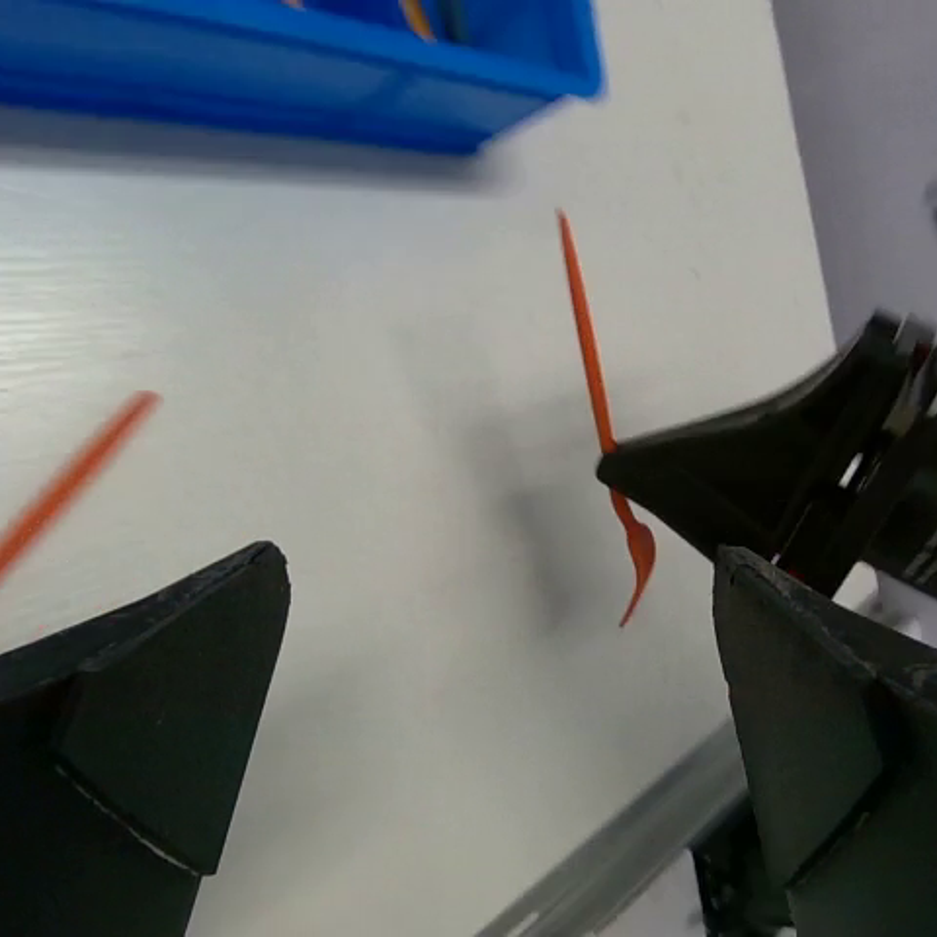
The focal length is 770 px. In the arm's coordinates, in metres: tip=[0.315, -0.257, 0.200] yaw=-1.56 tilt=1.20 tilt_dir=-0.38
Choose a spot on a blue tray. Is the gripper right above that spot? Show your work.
Blue tray: pixel (268, 67)
Spot straight below the gripper: (161, 575)
Error right in the picture ~ 0.000 m
Error up in the picture ~ 0.173 m
Picture right, in the arm's axes = (cos(yaw), sin(yaw)) = (cos(-1.56), sin(-1.56)) = (0.011, -1.000)
Picture up, in the arm's axes = (-sin(yaw), cos(yaw)) = (1.000, 0.011)
Move = error right * picture right + error up * picture up = 0.000 * (0.011, -1.000) + 0.173 * (1.000, 0.011) = (0.173, 0.002) m
Target = tip + move = (0.315, -0.257) + (0.173, 0.002) = (0.488, -0.255) m
Length of the move = sqrt(0.173**2 + 0.002**2) = 0.173 m
Lined up (within 0.02 m)? 0.173 >= 0.02, so no
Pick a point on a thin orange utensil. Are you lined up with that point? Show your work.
Thin orange utensil: pixel (641, 541)
Spot straight below the gripper: (161, 575)
Error right in the picture ~ 0.208 m
Error up in the picture ~ 0.021 m
Picture right, in the arm's axes = (cos(yaw), sin(yaw)) = (cos(-1.56), sin(-1.56)) = (0.011, -1.000)
Picture up, in the arm's axes = (-sin(yaw), cos(yaw)) = (1.000, 0.011)
Move = error right * picture right + error up * picture up = 0.208 * (0.011, -1.000) + 0.021 * (1.000, 0.011) = (0.023, -0.208) m
Target = tip + move = (0.315, -0.257) + (0.023, -0.208) = (0.338, -0.465) m
Length of the move = sqrt(0.023**2 + (-0.208)**2) = 0.209 m
Lined up (within 0.02 m)? 0.209 >= 0.02, so no
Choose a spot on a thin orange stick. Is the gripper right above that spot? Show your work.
Thin orange stick: pixel (102, 448)
Spot straight below the gripper: (161, 575)
Error right in the picture ~ -0.025 m
Error up in the picture ~ 0.045 m
Picture right, in the arm's axes = (cos(yaw), sin(yaw)) = (cos(-1.56), sin(-1.56)) = (0.011, -1.000)
Picture up, in the arm's axes = (-sin(yaw), cos(yaw)) = (1.000, 0.011)
Move = error right * picture right + error up * picture up = -0.025 * (0.011, -1.000) + 0.045 * (1.000, 0.011) = (0.045, 0.025) m
Target = tip + move = (0.315, -0.257) + (0.045, 0.025) = (0.360, -0.232) m
Length of the move = sqrt(0.045**2 + 0.025**2) = 0.051 m
Lined up (within 0.02 m)? 0.051 >= 0.02, so no
